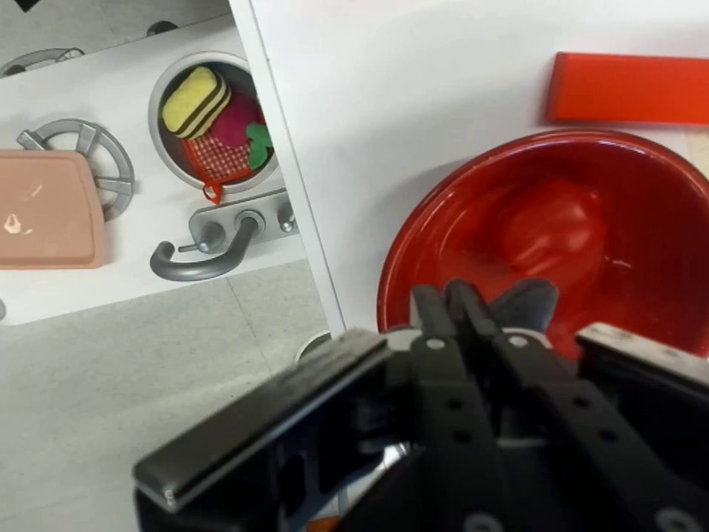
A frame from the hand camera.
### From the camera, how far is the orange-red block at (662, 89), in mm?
The depth is 240mm.

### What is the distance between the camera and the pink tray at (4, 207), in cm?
Close to 64.4cm.

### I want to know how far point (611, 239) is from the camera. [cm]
27.4cm from the camera.

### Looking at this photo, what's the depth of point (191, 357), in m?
The camera is 1.256m from point (191, 357).

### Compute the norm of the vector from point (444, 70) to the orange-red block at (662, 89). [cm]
My estimate is 9.6cm.

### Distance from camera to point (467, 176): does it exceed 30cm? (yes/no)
no

